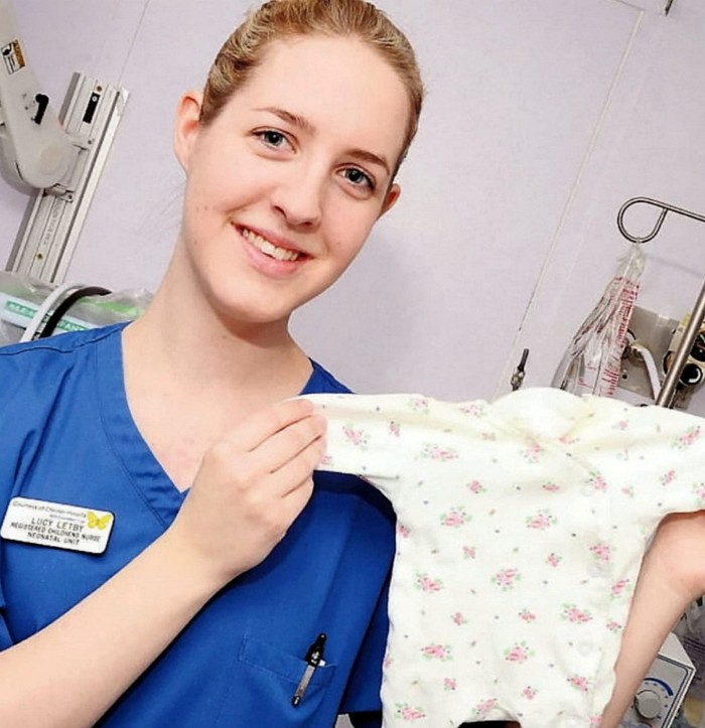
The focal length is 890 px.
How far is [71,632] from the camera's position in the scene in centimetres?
77

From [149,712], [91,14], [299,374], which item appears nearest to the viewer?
[149,712]

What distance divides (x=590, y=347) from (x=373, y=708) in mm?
861

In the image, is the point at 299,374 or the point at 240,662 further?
the point at 299,374

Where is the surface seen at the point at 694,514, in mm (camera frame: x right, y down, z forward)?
(356, 156, 925)

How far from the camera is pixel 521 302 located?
1.80 metres

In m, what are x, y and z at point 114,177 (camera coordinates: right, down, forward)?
(-0.47, -0.37, 1.76)

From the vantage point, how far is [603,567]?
0.95 metres

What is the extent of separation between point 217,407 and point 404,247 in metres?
0.87

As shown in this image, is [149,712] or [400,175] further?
[400,175]

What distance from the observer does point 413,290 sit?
1785 mm

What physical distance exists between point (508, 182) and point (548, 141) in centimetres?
11

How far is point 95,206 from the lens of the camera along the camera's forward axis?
5.82 feet

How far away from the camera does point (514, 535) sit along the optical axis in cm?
98

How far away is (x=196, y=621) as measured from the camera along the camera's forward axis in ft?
2.87

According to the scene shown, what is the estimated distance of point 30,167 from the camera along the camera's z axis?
5.35 feet

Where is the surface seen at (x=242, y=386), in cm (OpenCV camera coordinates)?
(-12, 3, 101)

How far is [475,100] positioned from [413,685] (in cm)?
117

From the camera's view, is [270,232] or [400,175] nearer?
[270,232]

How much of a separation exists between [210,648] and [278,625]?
72 millimetres

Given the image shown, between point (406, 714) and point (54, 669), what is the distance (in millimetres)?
402

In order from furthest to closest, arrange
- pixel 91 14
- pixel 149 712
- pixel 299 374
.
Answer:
pixel 91 14, pixel 299 374, pixel 149 712

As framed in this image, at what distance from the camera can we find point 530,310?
1802 millimetres
